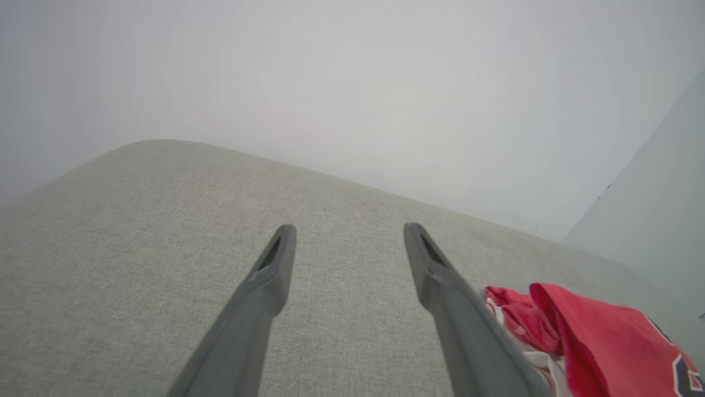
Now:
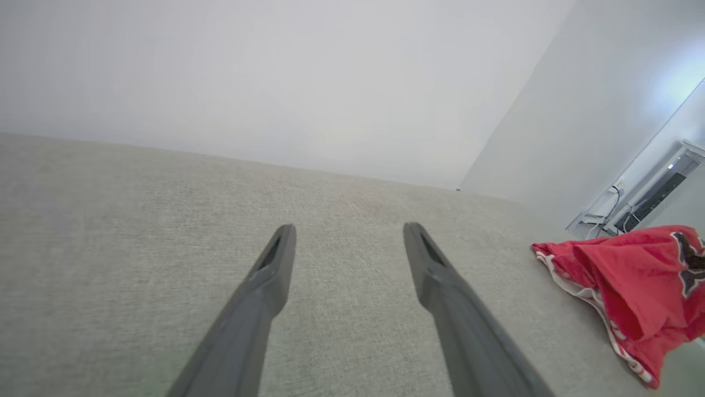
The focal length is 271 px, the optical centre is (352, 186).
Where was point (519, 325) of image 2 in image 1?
hidden
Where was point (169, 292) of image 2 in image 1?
[369, 246]
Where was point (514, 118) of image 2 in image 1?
[624, 178]
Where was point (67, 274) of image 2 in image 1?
[323, 227]
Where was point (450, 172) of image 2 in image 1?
[551, 223]
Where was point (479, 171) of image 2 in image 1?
[584, 226]
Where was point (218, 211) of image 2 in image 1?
[382, 213]
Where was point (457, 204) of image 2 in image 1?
[554, 245]
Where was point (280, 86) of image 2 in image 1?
[411, 138]
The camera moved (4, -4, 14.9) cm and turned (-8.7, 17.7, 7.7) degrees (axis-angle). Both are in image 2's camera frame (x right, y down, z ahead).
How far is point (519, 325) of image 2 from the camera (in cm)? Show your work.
Match in image 1: hidden, so can't triangulate
Estimated depth ≈ 23.3 cm
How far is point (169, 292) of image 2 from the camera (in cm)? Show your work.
Match in image 1: (369, 246)
Lens distortion: small
Corrected for the turn = (369, 246) rotated by (8.7, -17.7, -7.7) degrees = (290, 208)
Disparity in x = 290 - 169 = 121 px
Pixels from centre = 290 - 352 = -62 px
Depth = (focal length · move right - pixels from centre · move ahead) / disparity = (271 · 4 - (-62) · 14.9) / 121 = (1084 - (-923.8)) / 121 = 2007.8 / 121 = 16.6 cm
